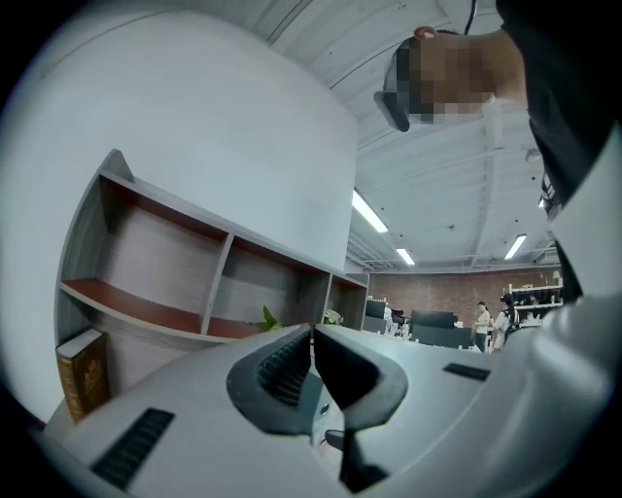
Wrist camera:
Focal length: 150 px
**Farther one, the surface at (405, 296) or the surface at (207, 301)?**
the surface at (405, 296)

**Distance of the surface at (424, 246) from the lens?**
around 3.128m

**Distance between the surface at (200, 311) and the surface at (424, 246) please**
around 4.231m

**what is distance of the surface at (221, 133) to the camera**
around 0.383m

**Distance, the surface at (221, 133) to the surface at (190, 329)?**
around 0.584m

**From the camera, how far is the surface at (411, 226)?**
around 2.612m

**Range to the surface at (200, 311)?**
around 0.289m

